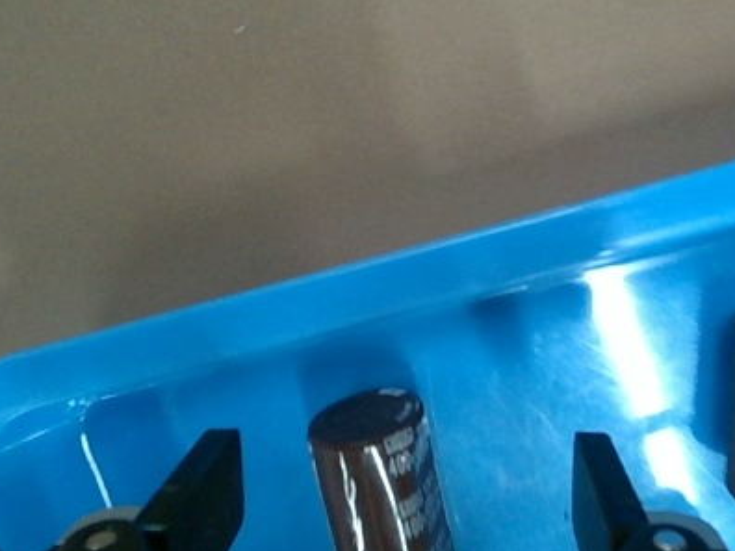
Camera stays still; the blue tray near [539, 329] moves. Right or left to be horizontally centred?
Answer:
Left
If the gripper's fingertips can travel only 30 millimetres, is the dark brown cylindrical capacitor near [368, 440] out of reach? Return a boolean.
Answer:
False
Compared to the blue tray near [539, 329], is the dark brown cylindrical capacitor down or up on screen?
Answer:
Down
